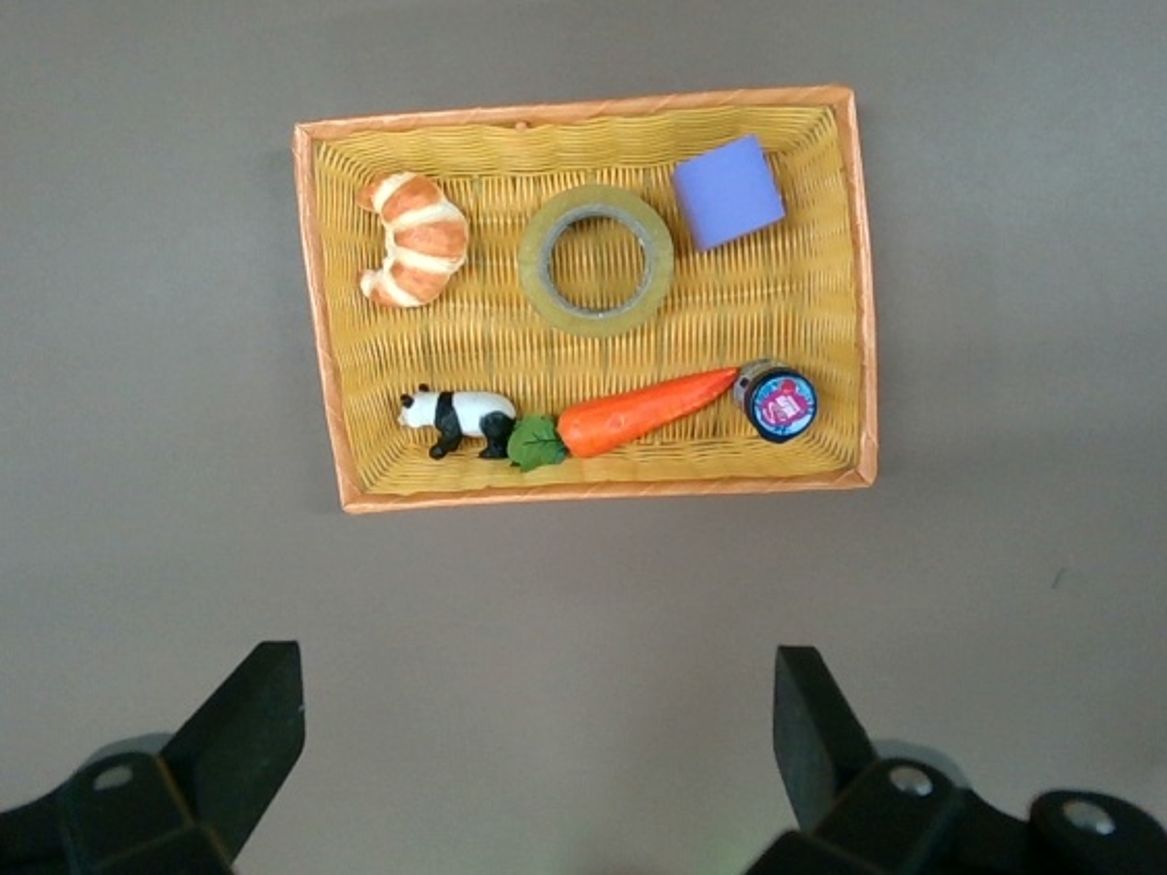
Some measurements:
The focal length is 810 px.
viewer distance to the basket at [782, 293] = 62 cm
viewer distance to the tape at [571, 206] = 59 cm
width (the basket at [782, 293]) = 28 cm
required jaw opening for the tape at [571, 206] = 11 cm
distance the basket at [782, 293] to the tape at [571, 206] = 18 cm
